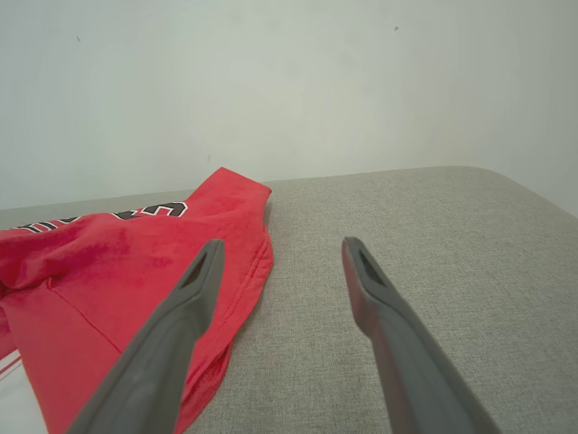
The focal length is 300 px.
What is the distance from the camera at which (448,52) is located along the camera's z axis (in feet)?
1.843

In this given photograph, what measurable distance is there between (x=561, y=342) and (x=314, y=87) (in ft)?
1.778

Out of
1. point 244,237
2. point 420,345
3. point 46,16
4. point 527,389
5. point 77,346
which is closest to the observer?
point 420,345

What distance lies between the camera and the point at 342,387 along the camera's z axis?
0.172 metres

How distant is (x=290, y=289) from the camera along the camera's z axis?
242 millimetres

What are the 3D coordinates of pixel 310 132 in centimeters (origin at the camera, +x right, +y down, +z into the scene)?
(4.6, -17.3, 62.5)

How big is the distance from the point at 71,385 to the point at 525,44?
0.821m

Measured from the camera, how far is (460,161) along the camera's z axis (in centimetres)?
65.0

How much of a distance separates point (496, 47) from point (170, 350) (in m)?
0.734

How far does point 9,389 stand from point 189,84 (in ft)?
1.792

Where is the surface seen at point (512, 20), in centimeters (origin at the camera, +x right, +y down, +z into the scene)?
(40.8, -36.1, 53.7)

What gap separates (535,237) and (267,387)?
300 mm

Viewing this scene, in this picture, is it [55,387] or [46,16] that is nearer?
[55,387]

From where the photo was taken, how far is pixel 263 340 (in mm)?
203

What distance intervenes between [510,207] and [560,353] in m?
0.214

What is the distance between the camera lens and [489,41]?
553mm

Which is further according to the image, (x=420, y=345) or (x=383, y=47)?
(x=383, y=47)

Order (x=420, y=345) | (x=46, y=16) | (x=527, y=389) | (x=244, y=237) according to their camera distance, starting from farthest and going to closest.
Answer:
(x=46, y=16)
(x=244, y=237)
(x=527, y=389)
(x=420, y=345)

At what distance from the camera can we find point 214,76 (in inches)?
22.81

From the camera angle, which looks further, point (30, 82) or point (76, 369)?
point (30, 82)

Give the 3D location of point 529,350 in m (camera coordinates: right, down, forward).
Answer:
(0.161, 0.089, 0.182)

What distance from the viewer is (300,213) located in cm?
35.4

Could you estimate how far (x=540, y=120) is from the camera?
0.610m
